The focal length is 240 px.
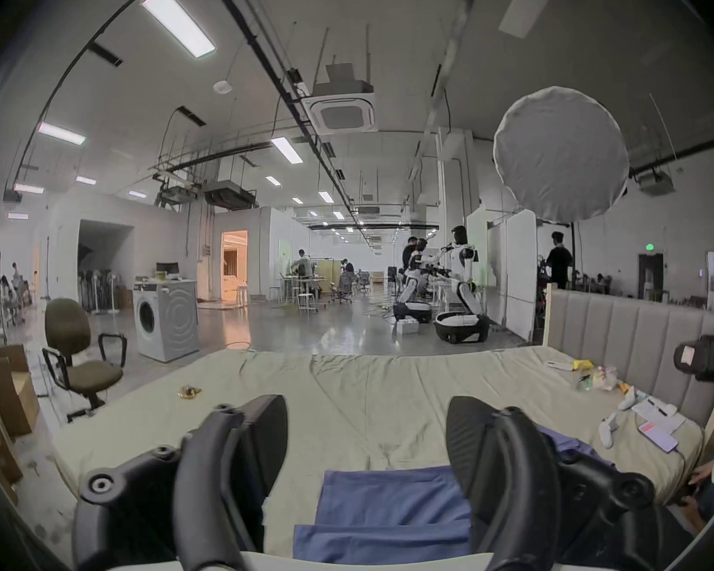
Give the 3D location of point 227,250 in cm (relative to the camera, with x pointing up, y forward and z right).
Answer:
(117.1, 741.9, -433.2)

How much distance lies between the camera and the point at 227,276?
24.053ft

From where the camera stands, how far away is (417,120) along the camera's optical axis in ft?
18.346

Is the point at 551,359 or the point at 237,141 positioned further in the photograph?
the point at 237,141

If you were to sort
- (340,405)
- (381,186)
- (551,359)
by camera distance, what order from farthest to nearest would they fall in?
(381,186)
(551,359)
(340,405)

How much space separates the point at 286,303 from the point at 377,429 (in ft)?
21.612

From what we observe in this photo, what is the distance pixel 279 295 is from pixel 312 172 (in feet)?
14.082

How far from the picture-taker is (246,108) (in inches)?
187.77

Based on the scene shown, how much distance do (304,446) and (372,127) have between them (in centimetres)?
414.7

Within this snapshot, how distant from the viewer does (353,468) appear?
446mm

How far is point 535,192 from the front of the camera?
1.141m

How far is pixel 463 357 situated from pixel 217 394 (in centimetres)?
114.6

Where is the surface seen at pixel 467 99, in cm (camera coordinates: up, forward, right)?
(450.8, 433.8, 258.5)

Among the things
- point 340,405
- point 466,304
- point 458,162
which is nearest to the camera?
point 340,405

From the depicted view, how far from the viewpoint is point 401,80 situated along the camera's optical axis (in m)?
4.102

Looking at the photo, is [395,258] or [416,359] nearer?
[416,359]

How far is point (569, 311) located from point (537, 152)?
893 mm

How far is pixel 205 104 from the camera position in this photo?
4.280 meters

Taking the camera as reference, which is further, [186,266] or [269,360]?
[186,266]

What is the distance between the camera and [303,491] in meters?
0.367

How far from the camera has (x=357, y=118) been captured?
3153 mm

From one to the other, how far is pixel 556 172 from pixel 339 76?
5066 millimetres

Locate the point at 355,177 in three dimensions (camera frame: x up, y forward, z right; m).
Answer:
(4.002, 8.494, -0.073)
